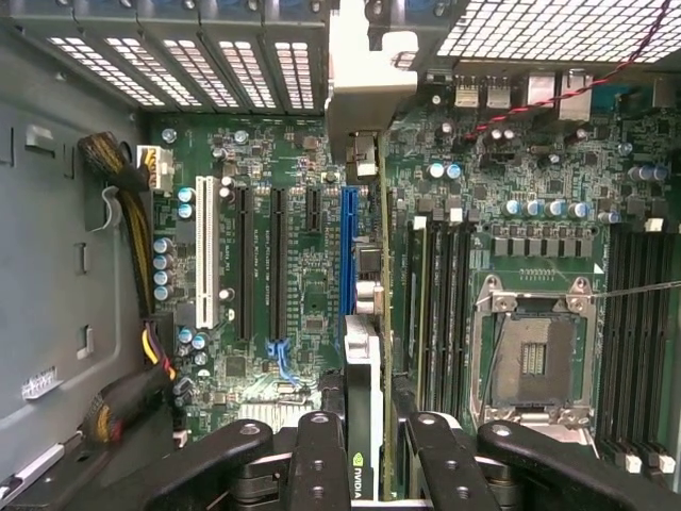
Coming at the gpu from the side opposite the CPU socket: is that the left or right in the camera image? -> left
In a 1x2 grid whose cells are indexed by decreasing x, which cell contains the CPU socket, column 1 or column 0? -> column 0
